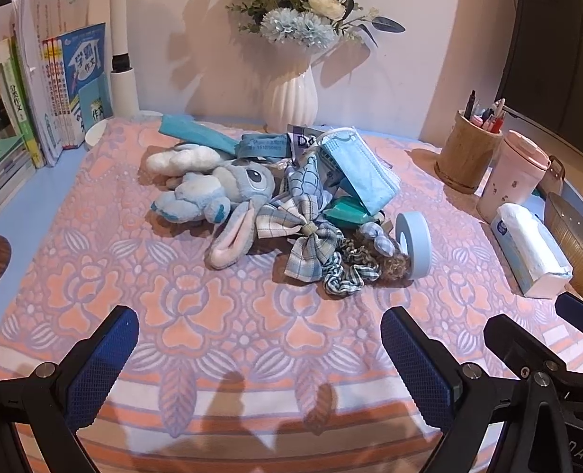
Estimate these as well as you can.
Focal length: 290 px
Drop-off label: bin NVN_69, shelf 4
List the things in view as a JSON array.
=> ["patterned tablecloth", "pile of cloth and soft items", "plaid bow", "white vase", "flowers", "books", "pen holder", "black gripper parts"]
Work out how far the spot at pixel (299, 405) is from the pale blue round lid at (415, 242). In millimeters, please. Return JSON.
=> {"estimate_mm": 166}
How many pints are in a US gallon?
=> Eight pints
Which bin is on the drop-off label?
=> The bin is NVN_69.
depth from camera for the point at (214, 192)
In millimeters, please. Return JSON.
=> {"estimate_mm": 274}
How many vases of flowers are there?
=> There is one vase of flowers.
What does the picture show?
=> A pile of soft, colorful items sits on a table with a floral pattern, with a vase of flowers behind it and black gripper parts in front.
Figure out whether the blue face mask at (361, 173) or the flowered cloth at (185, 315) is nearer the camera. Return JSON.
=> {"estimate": "flowered cloth"}
